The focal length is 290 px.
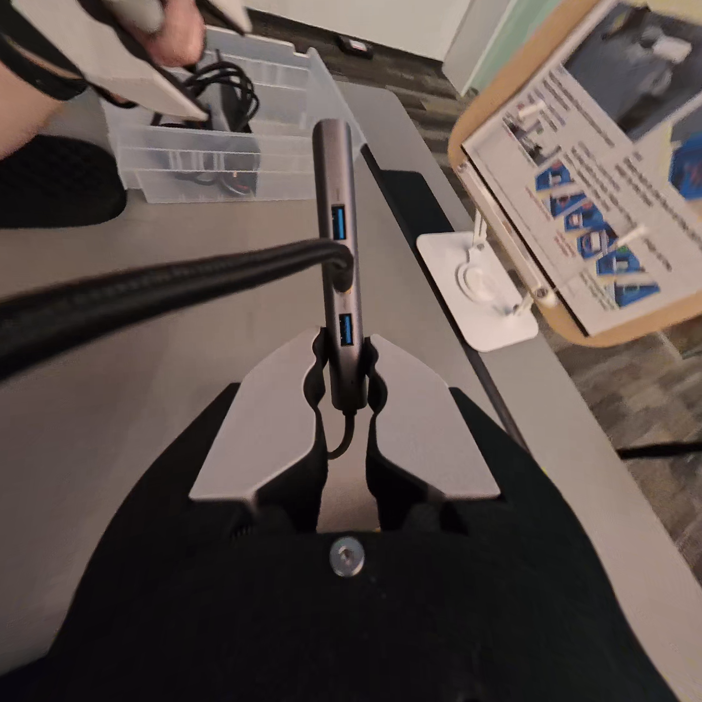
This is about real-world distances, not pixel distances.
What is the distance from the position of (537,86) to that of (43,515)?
2.031ft

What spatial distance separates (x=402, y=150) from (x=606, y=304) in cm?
50.5

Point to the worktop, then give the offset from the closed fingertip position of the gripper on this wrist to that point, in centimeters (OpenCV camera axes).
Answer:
[190,380], offset (-16.4, 3.7, 15.7)

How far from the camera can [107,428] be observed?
26.4 cm

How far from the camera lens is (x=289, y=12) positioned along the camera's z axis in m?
2.11

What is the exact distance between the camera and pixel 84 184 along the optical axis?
0.34 meters

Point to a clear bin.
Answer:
(227,152)

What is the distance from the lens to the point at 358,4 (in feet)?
7.21

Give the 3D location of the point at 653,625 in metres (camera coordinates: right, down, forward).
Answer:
(0.358, 0.325, 0.349)

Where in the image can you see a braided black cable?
(159, 289)

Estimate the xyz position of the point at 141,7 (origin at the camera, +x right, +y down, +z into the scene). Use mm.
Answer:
(-119, -194, 167)

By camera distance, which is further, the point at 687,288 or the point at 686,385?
the point at 686,385

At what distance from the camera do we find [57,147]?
13.46 inches

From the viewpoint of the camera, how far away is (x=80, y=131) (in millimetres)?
382

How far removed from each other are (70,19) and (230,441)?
0.20 metres

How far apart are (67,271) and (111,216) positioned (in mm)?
84

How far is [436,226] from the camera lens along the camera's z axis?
0.54 m

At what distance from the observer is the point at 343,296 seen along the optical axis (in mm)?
116

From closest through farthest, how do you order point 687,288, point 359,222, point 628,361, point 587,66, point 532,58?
point 687,288 → point 587,66 → point 532,58 → point 359,222 → point 628,361

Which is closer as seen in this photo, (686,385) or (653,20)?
(653,20)
